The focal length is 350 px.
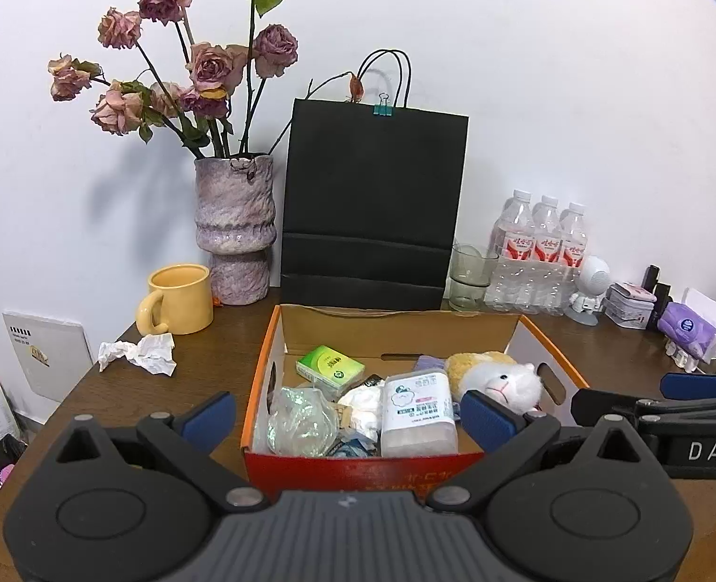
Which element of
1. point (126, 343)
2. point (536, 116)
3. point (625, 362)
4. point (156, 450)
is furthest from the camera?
point (536, 116)

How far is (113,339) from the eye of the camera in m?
0.730

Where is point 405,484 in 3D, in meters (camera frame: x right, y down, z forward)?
(0.037, 0.148, 0.241)

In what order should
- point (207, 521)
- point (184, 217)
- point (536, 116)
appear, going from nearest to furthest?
point (207, 521), point (536, 116), point (184, 217)

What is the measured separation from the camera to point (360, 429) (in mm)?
314

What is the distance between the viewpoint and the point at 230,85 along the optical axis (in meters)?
0.364

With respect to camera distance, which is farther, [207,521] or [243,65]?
[243,65]

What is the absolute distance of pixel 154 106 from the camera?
1.398 feet

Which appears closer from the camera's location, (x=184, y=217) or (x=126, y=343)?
(x=126, y=343)

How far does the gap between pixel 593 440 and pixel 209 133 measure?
54.8cm

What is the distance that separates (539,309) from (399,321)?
1.212ft

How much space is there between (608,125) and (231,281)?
78.9cm

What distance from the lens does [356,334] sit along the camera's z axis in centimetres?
44.6

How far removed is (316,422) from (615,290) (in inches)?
28.67

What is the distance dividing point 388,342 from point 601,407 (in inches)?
13.14

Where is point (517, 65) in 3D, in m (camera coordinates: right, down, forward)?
(0.290, -0.413, 0.498)

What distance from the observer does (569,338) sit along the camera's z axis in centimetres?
55.8

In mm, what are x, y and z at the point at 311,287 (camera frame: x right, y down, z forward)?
(-72, -5, 545)

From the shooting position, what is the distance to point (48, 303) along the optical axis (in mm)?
689

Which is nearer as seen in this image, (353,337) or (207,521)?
(207,521)

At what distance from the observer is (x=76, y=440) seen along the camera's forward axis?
65mm

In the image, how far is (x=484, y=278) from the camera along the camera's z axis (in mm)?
596

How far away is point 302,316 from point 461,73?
1.603 ft
